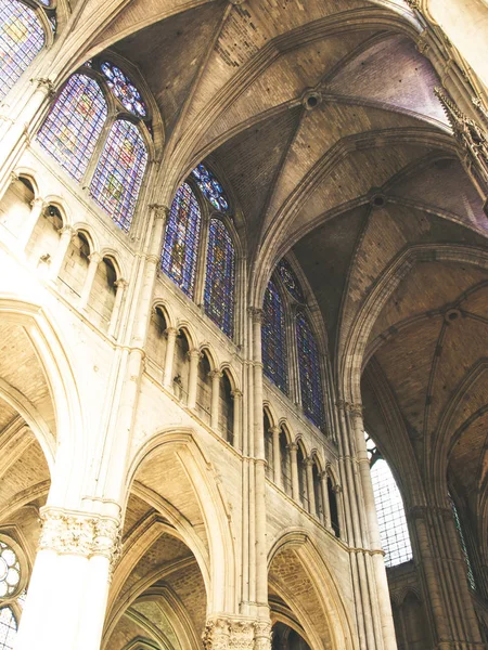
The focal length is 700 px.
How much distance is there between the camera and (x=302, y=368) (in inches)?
715

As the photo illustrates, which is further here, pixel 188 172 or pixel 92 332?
pixel 188 172

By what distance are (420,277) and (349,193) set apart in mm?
3655

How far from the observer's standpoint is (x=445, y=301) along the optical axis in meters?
21.1

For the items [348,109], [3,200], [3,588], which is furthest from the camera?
[348,109]

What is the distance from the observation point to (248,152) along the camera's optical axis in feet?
59.5

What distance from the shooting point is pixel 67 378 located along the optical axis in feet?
32.8

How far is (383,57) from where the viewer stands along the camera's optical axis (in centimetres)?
1623

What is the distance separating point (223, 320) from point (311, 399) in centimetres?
374

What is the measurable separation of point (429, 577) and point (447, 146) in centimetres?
1142

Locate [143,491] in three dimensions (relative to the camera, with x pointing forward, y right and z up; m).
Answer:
(12.85, -1.83, -3.04)

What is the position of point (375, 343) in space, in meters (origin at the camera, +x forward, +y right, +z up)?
(20.67, 3.87, -0.56)

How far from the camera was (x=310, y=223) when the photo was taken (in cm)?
1869

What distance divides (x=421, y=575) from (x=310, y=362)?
6.76 m

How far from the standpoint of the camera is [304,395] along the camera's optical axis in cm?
1753

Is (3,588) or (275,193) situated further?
(275,193)

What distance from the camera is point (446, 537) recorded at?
66.4 feet

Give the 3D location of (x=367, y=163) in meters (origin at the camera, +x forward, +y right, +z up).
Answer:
(18.53, 3.24, 4.27)

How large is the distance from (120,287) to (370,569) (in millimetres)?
8093

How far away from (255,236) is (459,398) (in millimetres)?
9394

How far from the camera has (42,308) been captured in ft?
32.9

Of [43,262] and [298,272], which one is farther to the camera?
[298,272]

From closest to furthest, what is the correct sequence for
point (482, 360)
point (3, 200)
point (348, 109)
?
1. point (3, 200)
2. point (348, 109)
3. point (482, 360)
